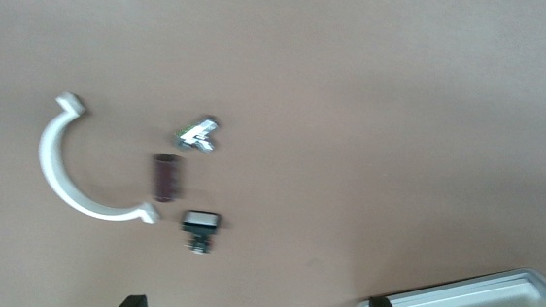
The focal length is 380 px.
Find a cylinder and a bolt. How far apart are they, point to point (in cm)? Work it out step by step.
Cylinder: pixel (166, 178), depth ~ 50.2 cm
Bolt: pixel (198, 134), depth ~ 48.4 cm
Difference in the image plane ~ 7.3 cm
Depth difference = 50.2 - 48.4 = 1.8 cm
Straight-line distance = sqrt(difference in the image plane**2 + depth difference**2) = sqrt(7.3**2 + 1.8**2) = 7.5 cm
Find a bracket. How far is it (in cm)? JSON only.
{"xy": [53, 161], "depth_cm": 50.1}
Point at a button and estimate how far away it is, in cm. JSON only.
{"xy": [200, 227], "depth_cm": 52.2}
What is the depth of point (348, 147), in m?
0.514
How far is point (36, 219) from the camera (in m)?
0.548
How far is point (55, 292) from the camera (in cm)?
59.8
